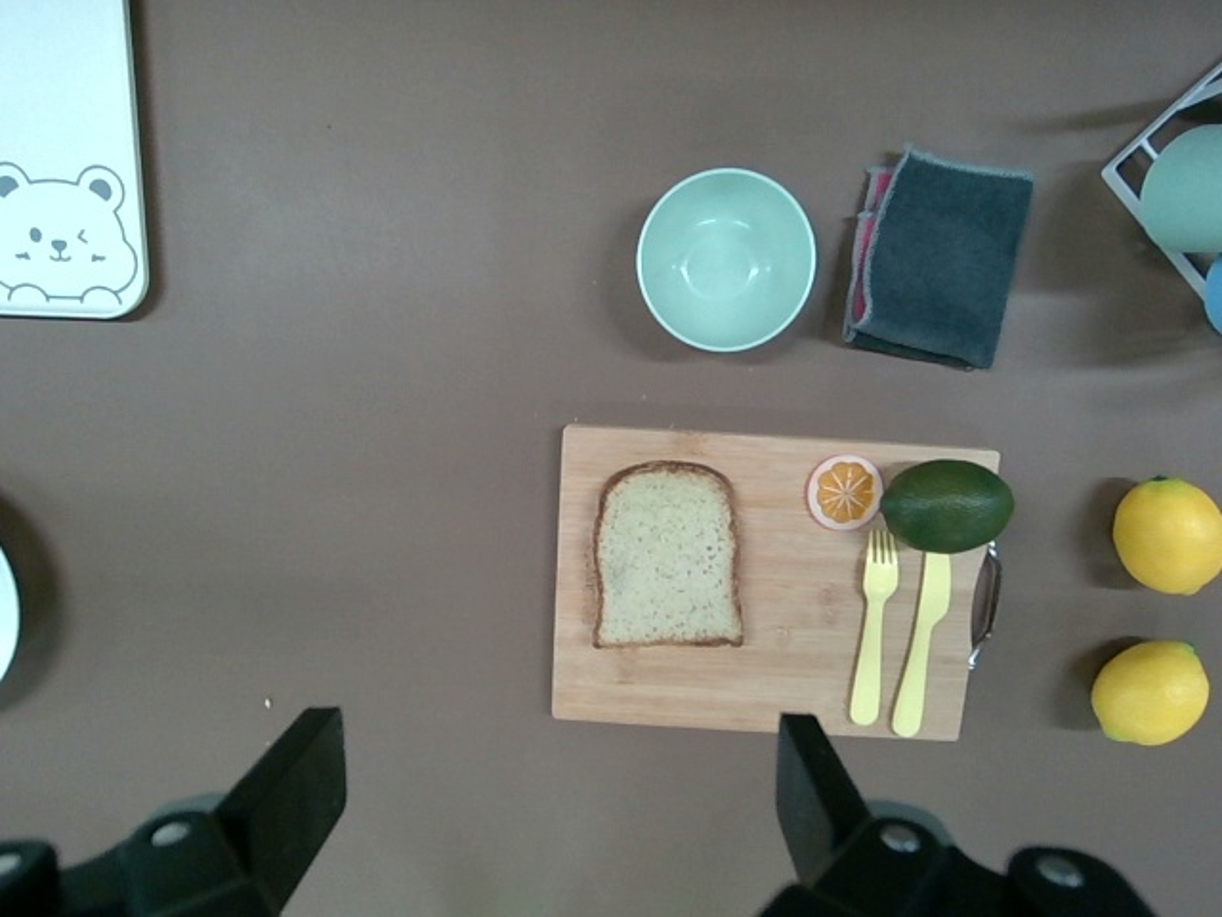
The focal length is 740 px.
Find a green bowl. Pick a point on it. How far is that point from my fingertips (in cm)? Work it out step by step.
Where the fingertips would meet: pixel (567, 730), depth ~ 16.4 cm
Green bowl: pixel (728, 239), depth ~ 52.8 cm
Ahead = object depth - fingertip depth = 52.8 - 16.4 = 36.4 cm
Right of the fingertips ~ 9.1 cm
Down from the fingertips ~ -21.9 cm
Distance = sqrt(ahead**2 + right**2 + down**2) = sqrt(36.4**2 + 9.1**2 + (-21.9)**2) = 43.4 cm
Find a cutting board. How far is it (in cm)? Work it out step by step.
Location: (799, 568)
Edge pixels: (765, 730), (781, 438)
Size in the image = sqrt((781 - 765)**2 + (730 - 438)**2) = 292 px
True size ~ 23.8 cm
Distance = focal length * true size / size in the image = 740 * 23.8 / 292 = 60.3 cm
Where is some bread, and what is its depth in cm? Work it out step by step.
Location: (663, 526)
Edge pixels: (668, 461), (668, 644)
Size in the image = 644 - 461 = 183 px
True size ~ 14.6 cm
Distance = focal length * true size / size in the image = 740 * 14.6 / 183 = 59.0 cm
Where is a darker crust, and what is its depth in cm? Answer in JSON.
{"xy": [673, 467], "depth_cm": 56.0}
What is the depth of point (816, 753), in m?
0.129
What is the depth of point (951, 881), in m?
0.099
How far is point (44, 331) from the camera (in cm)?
57.0
